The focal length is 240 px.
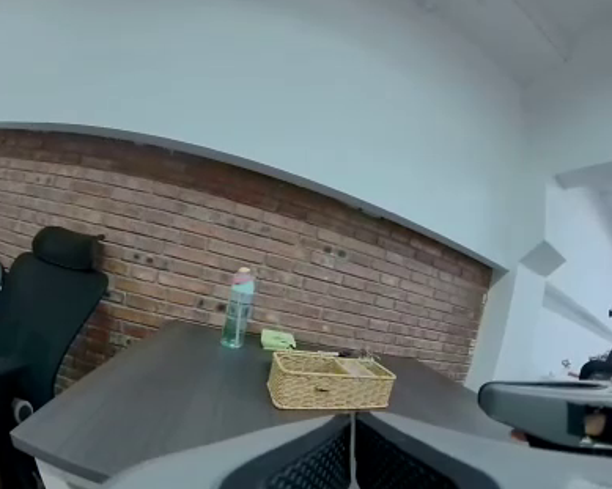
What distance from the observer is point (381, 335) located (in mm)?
1094

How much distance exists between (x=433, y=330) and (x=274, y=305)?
90.1 cm

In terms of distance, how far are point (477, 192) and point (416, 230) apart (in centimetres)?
49.5

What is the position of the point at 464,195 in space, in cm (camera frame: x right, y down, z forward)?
(85.2, -30.7, 113.8)

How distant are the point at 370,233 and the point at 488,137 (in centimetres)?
107.8

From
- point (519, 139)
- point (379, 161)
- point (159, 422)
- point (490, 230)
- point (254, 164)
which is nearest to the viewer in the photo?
point (159, 422)

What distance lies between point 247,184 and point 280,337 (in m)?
0.660

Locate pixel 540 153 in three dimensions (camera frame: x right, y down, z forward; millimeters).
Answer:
(1605, -768, 1200)

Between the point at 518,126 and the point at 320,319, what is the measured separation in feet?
6.729

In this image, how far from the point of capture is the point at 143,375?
0.437 metres

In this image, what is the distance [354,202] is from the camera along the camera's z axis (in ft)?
3.439

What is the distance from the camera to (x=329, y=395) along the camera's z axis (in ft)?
1.498

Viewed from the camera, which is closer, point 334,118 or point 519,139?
point 334,118

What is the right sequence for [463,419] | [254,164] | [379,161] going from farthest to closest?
[379,161]
[254,164]
[463,419]

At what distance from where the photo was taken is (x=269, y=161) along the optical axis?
0.948 m

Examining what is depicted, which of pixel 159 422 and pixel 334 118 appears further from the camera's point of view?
pixel 334 118

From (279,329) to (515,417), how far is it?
997 millimetres

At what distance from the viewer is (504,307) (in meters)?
1.118

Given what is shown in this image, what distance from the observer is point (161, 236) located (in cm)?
97.2

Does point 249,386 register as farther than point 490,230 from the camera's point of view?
No

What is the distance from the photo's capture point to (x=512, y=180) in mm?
1261

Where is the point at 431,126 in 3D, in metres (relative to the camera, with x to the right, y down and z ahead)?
(0.635, -0.664, 1.136)

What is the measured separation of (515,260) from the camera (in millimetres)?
1140
